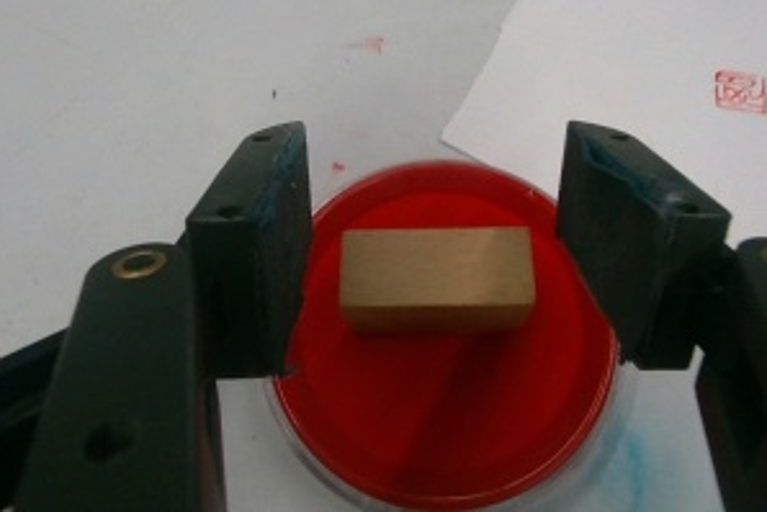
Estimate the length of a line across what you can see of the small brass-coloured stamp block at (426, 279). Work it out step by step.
Actual span ≈ 3.3 cm
Edge pixels: (340, 282), (533, 277)
Span in pixels = sqrt((533 - 340)^2 + (282 - 277)^2) = 193 px
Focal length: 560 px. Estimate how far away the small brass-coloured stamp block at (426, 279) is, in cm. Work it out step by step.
Depth = focal length * actual span / span in pixels = 560 * 3.3 / 193 = 9.6 cm
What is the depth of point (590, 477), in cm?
12.1
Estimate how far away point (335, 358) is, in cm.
12.0
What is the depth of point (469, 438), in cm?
11.2
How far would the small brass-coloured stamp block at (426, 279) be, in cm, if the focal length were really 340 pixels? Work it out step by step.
Depth = focal length * actual span / span in pixels = 340 * 3.3 / 193 = 5.8 cm
